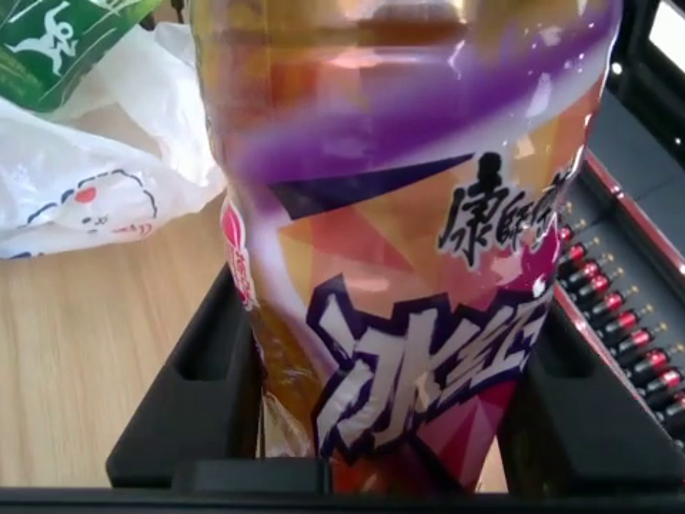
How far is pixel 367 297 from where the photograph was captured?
68 mm

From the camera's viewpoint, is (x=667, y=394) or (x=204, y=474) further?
(x=667, y=394)

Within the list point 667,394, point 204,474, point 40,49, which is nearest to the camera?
point 204,474

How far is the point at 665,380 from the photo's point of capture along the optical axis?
1504mm

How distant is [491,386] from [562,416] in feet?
0.040

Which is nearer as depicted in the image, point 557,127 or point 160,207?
point 557,127

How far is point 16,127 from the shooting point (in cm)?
18.5

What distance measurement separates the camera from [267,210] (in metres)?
0.066

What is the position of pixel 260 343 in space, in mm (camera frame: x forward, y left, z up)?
(85, 15, -16)

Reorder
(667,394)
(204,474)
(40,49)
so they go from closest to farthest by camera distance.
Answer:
1. (204,474)
2. (40,49)
3. (667,394)

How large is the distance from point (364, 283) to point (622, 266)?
6.347 ft

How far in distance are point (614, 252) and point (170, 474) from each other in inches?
77.35

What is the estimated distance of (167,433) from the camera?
69 mm

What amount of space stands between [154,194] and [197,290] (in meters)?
0.071

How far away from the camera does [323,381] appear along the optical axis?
78 millimetres

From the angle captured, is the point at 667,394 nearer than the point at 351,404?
No

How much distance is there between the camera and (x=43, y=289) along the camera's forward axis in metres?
0.224

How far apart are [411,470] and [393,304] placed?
0.118 ft

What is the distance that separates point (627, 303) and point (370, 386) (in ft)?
6.050

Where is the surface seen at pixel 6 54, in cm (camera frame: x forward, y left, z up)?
(25.2, 18.5, 11.1)

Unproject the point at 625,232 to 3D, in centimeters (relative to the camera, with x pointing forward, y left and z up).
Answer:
(173.3, -105.3, 9.2)

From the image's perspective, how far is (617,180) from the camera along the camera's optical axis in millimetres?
1774

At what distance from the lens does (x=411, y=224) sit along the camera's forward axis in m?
0.064
